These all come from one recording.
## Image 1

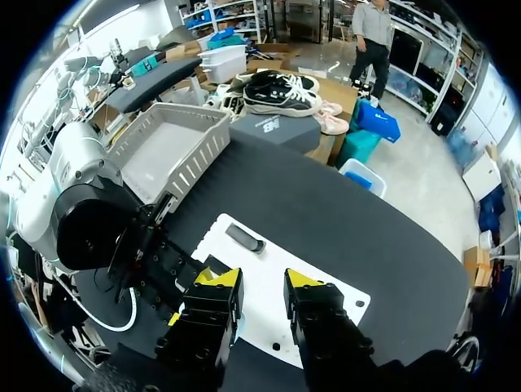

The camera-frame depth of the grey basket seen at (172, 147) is 405 millimetres.
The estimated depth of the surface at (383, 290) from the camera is 219 millimetres.
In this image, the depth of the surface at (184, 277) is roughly 114 millimetres.
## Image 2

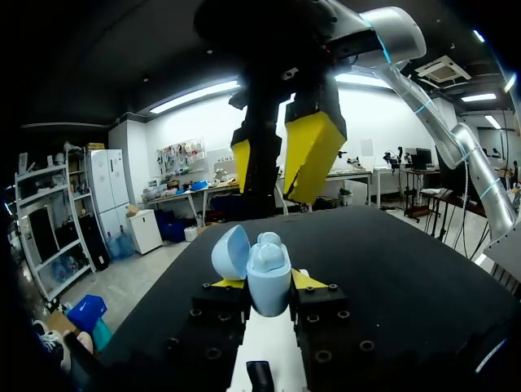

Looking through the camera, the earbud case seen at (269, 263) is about 88 millimetres away.
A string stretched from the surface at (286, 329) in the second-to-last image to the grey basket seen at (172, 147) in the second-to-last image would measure 489 millimetres.
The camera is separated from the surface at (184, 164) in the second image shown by 2978 millimetres.
